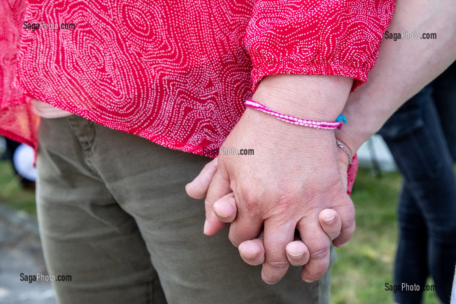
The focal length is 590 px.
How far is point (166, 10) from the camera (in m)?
0.43
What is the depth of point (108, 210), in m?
0.54
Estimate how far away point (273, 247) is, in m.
0.40
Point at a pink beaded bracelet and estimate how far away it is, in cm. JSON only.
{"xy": [297, 120], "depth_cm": 39.3}
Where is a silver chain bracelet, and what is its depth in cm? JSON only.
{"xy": [345, 151], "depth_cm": 44.7}
